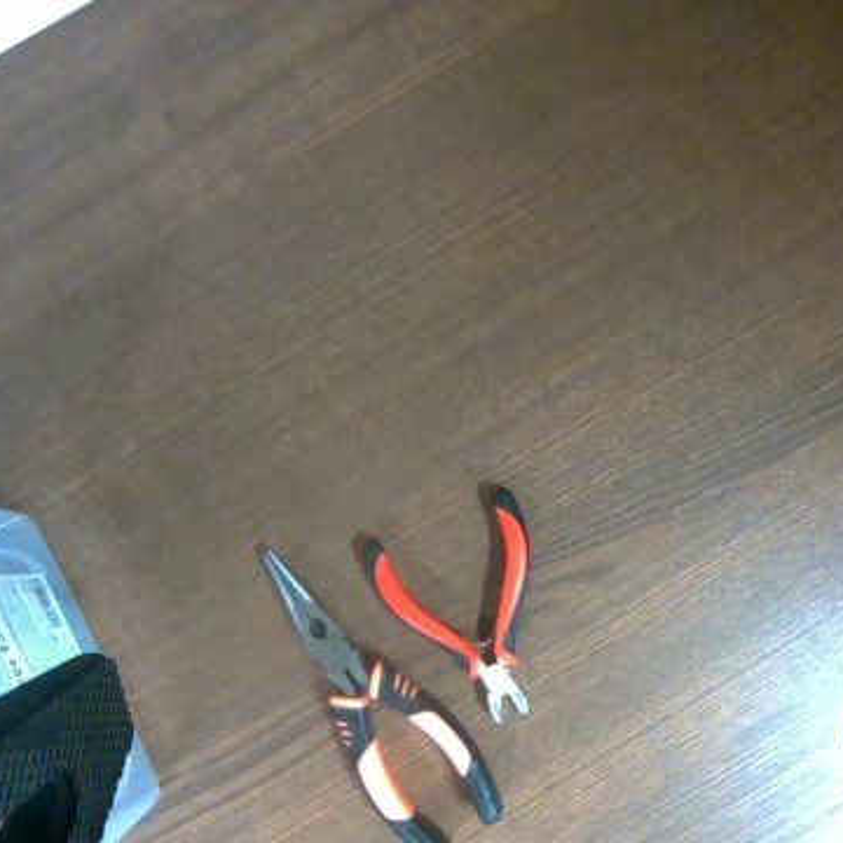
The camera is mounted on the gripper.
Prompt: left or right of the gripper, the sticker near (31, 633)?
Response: left

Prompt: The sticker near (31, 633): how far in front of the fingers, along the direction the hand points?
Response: 7.1in

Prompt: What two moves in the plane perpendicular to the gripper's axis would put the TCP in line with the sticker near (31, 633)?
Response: left 7.7in / down 5.7in

